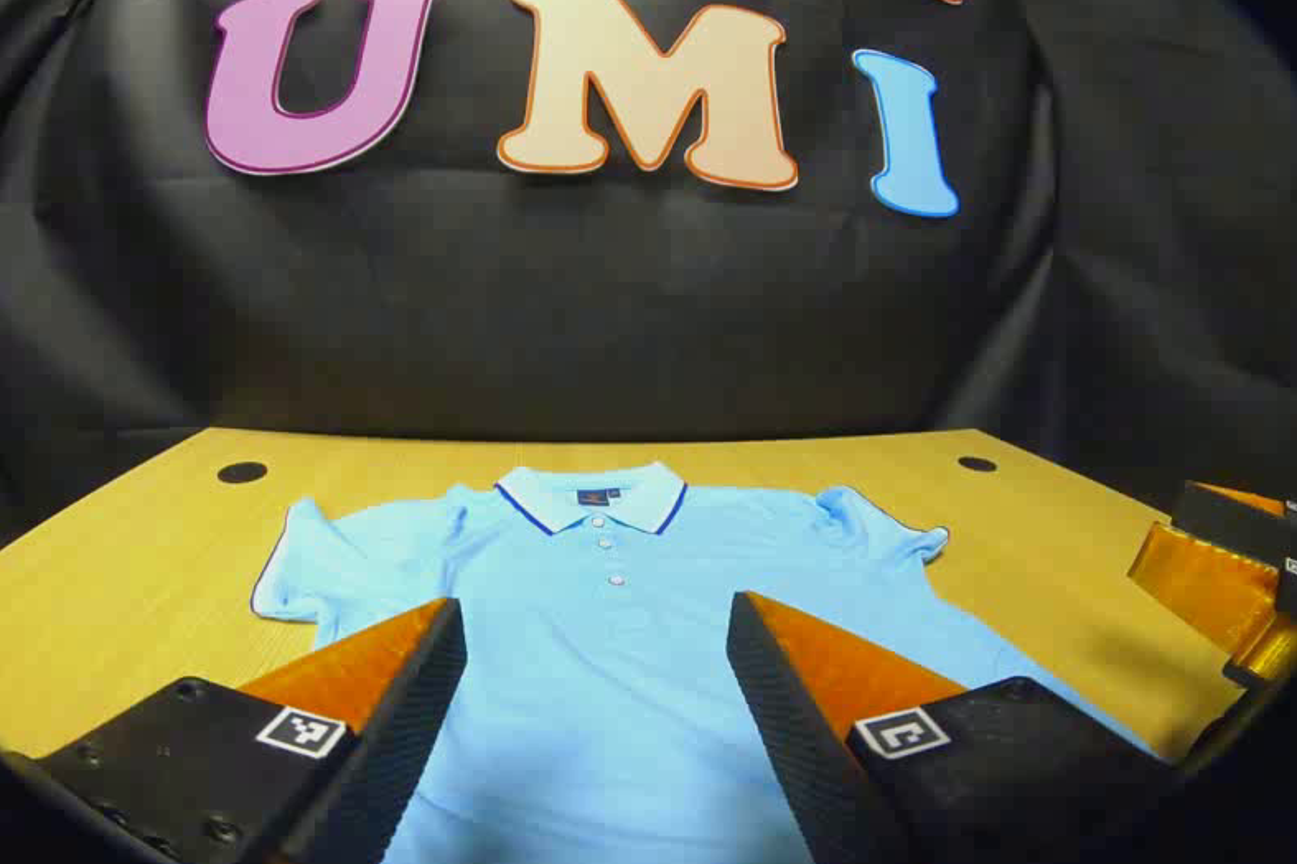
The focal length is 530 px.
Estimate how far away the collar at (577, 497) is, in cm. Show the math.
Actual size ≈ 14.9 cm
Opposite edges: (505, 497), (683, 497)
Apparent size = 683 - 505 = 178 px
Distance from the camera = focal length × actual size / apparent size = 530 × 14.9 / 178 = 44.4 cm
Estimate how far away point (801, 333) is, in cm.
59.8
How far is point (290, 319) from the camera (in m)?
0.511
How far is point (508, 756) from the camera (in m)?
0.172
